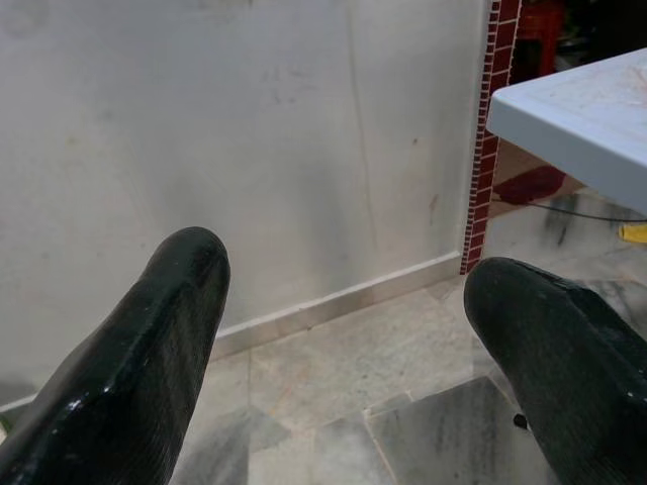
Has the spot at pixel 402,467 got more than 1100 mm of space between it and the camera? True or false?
false
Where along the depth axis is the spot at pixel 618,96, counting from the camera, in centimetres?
approx. 42.4 cm
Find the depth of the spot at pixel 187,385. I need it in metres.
approx. 0.077 m
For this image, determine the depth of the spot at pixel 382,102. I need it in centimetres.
approx. 86.4 cm
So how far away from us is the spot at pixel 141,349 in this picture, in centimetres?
approx. 6.1 cm
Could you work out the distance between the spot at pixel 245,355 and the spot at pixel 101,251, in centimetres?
approx. 45.5 cm
